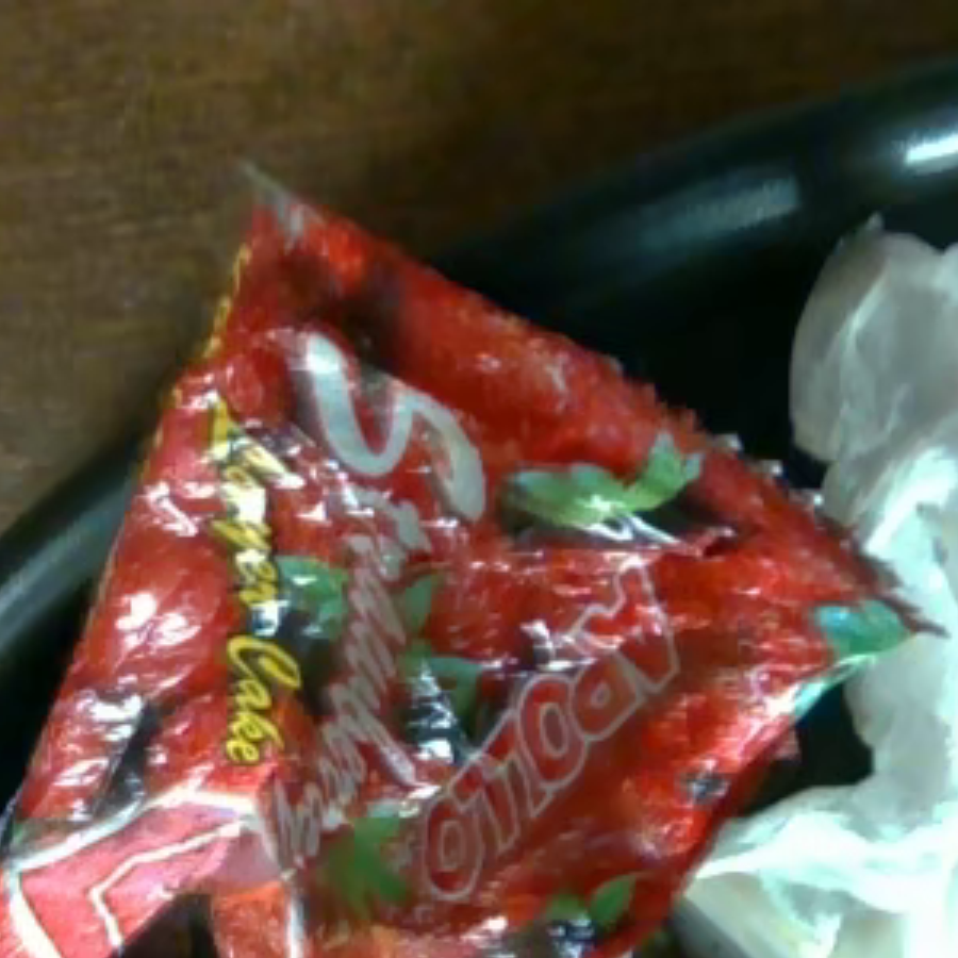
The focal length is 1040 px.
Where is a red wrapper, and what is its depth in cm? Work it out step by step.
Pixel: (477, 624)
Edge pixels: (70, 665), (644, 937)
Apparent size = sqrt((644 - 70)^2 + (937 - 665)^2) = 635 px
Physical size: about 5.1 cm
Depth = focal length * physical size / apparent size = 1040 * 5.1 / 635 = 8.4 cm
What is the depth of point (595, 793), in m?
0.079
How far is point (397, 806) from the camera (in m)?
0.083
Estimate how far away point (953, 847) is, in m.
0.089
